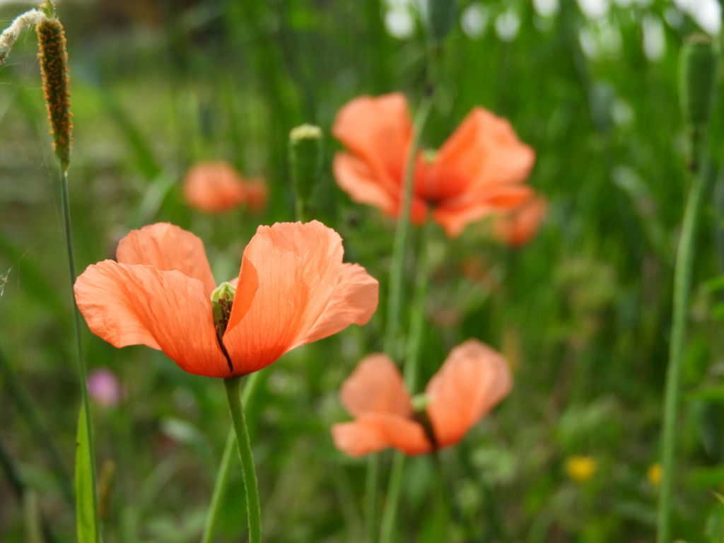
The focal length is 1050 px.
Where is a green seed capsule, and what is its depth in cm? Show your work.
Pixel: (696, 78)
Endpoints: (694, 125), (698, 34)
Span in the image = √((698 − 694)² + (125 − 34)²) = 91 px
Actual span ≈ 1.9 cm
Depth = focal length × actual span / span in the image = 1050 × 1.9 / 91 = 21.9 cm
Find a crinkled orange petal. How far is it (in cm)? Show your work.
Pixel: (283, 292)
Endpoints: (241, 371), (319, 222)
Span in the image = √((319 − 241)² + (371 − 222)²) = 168 px
Actual span ≈ 2.8 cm
Depth = focal length × actual span / span in the image = 1050 × 2.8 / 168 = 17.5 cm
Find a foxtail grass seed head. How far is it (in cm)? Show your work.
Pixel: (56, 87)
Endpoints: (49, 19), (64, 170)
Span in the image = √((64 − 49)² + (170 − 19)²) = 152 px
Actual span ≈ 2.3 cm
Depth = focal length × actual span / span in the image = 1050 × 2.3 / 152 = 15.9 cm
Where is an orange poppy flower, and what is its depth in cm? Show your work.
Pixel: (229, 325)
Endpoints: (77, 301), (376, 290)
Span in the image = √((376 − 77)² + (301 − 290)²) = 299 px
Actual span ≈ 5.0 cm
Depth = focal length × actual span / span in the image = 1050 × 5.0 / 299 = 17.6 cm
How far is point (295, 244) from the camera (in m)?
0.175
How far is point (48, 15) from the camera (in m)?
0.159
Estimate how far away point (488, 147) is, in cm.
32.7
